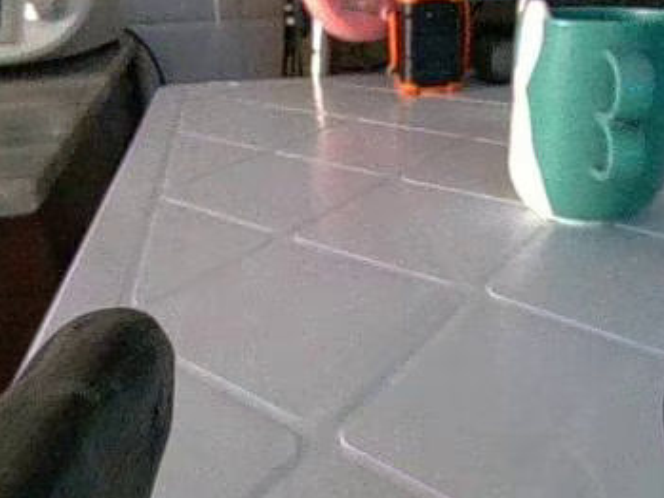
Please give distance of the spot at 432,344 from the spot at 18,443.
1) 20.1 cm
2) 9.7 cm
=> 1
which of the spot at 569,261 and the spot at 432,344 does the camera see from farther away
1) the spot at 432,344
2) the spot at 569,261
=> 2
What's the as-the-crow-flies distance from the spot at 177,297 to the spot at 535,219?
1) 17.2 cm
2) 11.2 cm
=> 1
What is the distance between the camera and the spot at 46,69?
1) 81.4 cm
2) 290.9 cm
3) 549.8 cm
4) 153.9 cm
=> 1
Which has the larger depth value, the spot at 274,276 or the spot at 18,443?
1) the spot at 274,276
2) the spot at 18,443
=> 1
